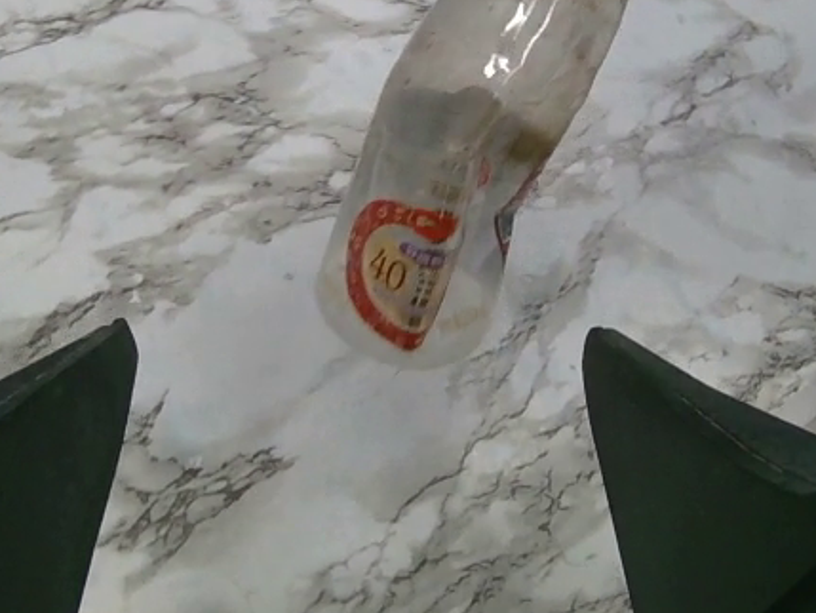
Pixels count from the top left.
Are you pointing at the bottle at (493,75) closely enough that the miss is under 1.7 cm? Answer in JSON.
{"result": false}
What's the approach-axis offset to the bottle at (493,75) from the fingertips in centimeters? Answer in JSON.
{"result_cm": 5.9}
